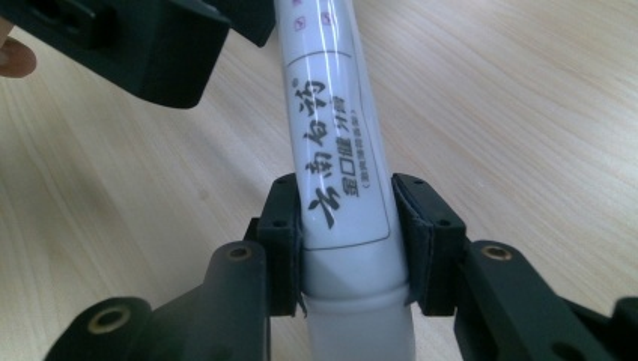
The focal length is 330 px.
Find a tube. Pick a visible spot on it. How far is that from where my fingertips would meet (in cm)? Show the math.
Where the fingertips would meet: at (344, 199), depth ≈ 11.2 cm
Tube: at (352, 257), depth ≈ 7.8 cm
Ahead = object depth - fingertip depth = 7.8 - 11.2 = -3.4 cm
Right of the fingertips ≈ -0.1 cm
Down from the fingertips ≈ 1.2 cm
Distance = √(ahead² + right² + down²) = √((-3.4)² + (-0.1)² + 1.2²) = 3.6 cm
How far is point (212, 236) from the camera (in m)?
0.18
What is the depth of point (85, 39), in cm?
6.4
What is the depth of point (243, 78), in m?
0.23
